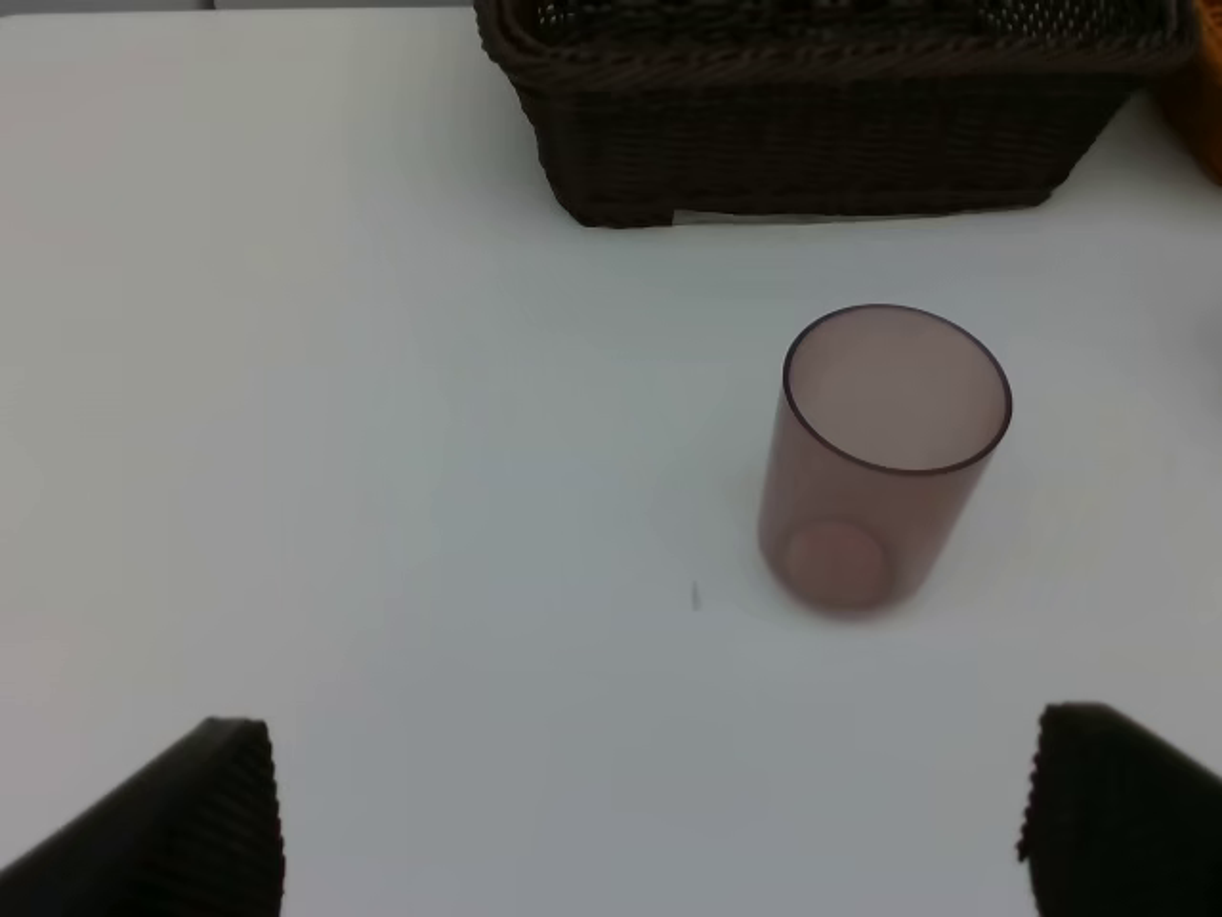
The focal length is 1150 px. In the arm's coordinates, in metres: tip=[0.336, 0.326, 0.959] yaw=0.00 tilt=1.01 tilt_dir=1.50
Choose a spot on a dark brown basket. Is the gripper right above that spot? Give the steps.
Dark brown basket: at (823, 144)
Where the gripper would land: below the picture
Error right in the picture ≈ 0.109 m
Error up in the picture ≈ 0.345 m
Picture right, in the arm's axes = (cos(yaw), sin(yaw)) = (cos(0.00), sin(0.00)) = (1.000, 0.000)
Picture up, in the arm's axes = (-sin(yaw), cos(yaw)) = (0.000, 1.000)
Move = error right × picture right + error up × picture up = 0.109 × (1.000, 0.000) + 0.345 × (0.000, 1.000) = (0.109, 0.345) m
Target = tip + move = (0.336, 0.326) + (0.109, 0.345) = (0.445, 0.671) m
Distance to move = √(0.109² + 0.345²) = 0.362 m
Lined up (within 0.02 m)? 0.362 ≥ 0.02, so no
